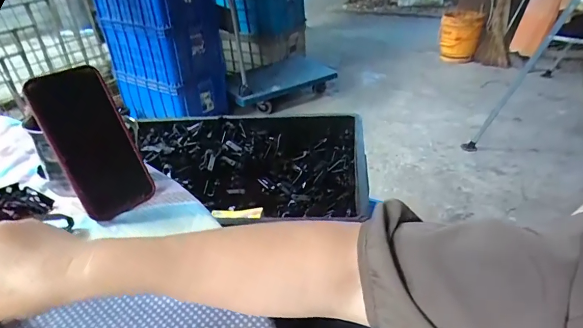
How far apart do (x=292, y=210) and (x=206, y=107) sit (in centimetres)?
196.5

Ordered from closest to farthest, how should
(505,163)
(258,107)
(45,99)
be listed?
(45,99) < (505,163) < (258,107)

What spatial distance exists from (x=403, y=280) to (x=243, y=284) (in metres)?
0.12

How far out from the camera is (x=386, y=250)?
271mm

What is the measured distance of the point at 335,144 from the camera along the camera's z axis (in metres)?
1.00

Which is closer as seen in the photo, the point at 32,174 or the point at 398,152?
the point at 32,174

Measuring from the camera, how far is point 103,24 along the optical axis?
2.47 m

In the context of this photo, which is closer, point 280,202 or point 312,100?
point 280,202

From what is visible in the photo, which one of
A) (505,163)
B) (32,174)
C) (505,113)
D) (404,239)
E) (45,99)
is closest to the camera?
(404,239)

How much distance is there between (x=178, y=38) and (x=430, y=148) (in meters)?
1.53

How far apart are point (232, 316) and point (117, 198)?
0.21 metres

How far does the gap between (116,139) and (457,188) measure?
1761mm

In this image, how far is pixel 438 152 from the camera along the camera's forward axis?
2.18 metres

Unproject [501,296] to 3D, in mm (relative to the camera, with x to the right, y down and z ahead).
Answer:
(124, 78, 235)

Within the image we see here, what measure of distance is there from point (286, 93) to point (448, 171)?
112.2cm

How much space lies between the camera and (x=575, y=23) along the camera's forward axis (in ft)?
6.83

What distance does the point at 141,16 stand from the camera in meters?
2.18

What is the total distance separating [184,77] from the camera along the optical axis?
7.978ft

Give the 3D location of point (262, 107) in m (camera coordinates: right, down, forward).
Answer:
(-0.193, -0.371, 2.629)

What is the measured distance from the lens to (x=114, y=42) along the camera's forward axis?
2.49m

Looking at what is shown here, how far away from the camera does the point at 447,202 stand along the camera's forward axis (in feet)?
5.87

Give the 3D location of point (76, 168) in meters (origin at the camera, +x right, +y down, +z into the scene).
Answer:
(-0.229, 0.005, 0.425)

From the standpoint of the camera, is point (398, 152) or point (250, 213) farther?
point (398, 152)
